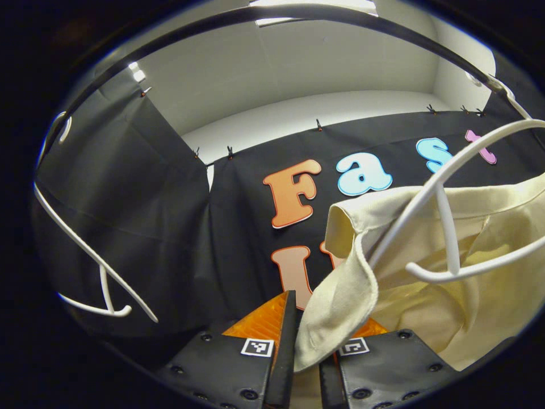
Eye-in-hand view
From where this photo was taken, how far away is pixel 315,166? A rough figure will do.

80 centimetres.

Camera-to-pixel 166,205 range? A rough figure will do.

70 centimetres.

Estimate how far from the lens pixel 216,141 is. A rough figure will do.

163 centimetres.

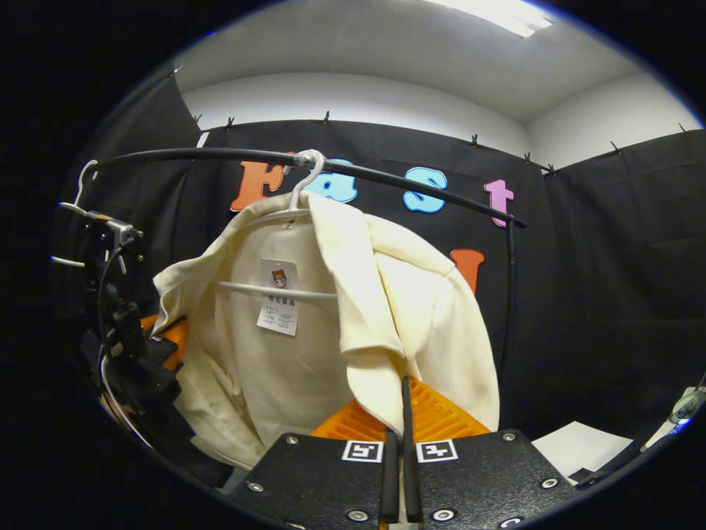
From where this photo was taken, how far away is pixel 254,125? A rough figure will do.

94 centimetres.

Camera-to-pixel 434,235 range? A rough figure will do.

98 centimetres.

Estimate how far from the lens pixel 260,308 is. A rough figure will do.

27 centimetres.

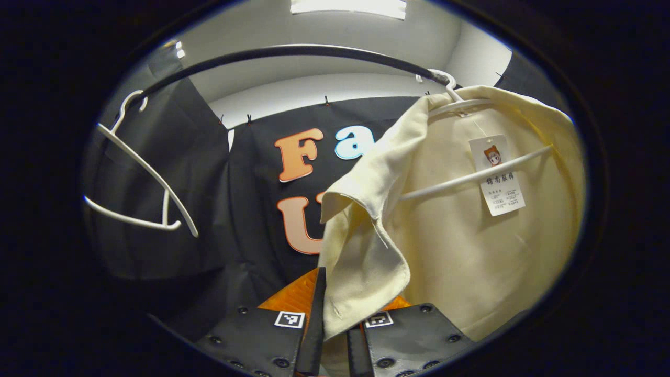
From where this photo was taken, how far away is pixel 432,156? A rough figure will do.

17 centimetres.

Camera-to-pixel 213,96 range? A rough figure will do.

132 centimetres.

Estimate how far from the lens pixel 363,128 is. A rough figure will do.

88 centimetres.

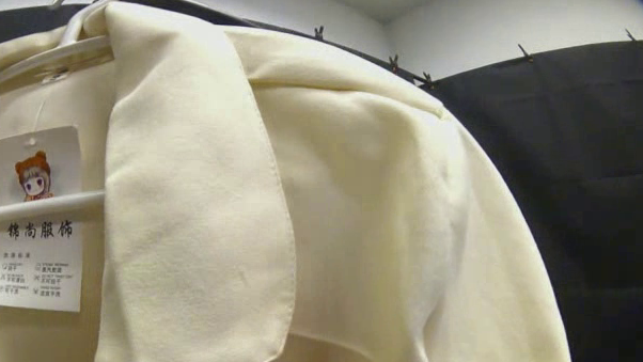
From where this photo was taken, how far away is pixel 27,210? A rough figure will do.

11 centimetres.

Camera-to-pixel 248,256 range? A rough figure will do.

9 centimetres.

Estimate how far from the lens pixel 145,167 is. A rough figure will do.

9 centimetres.

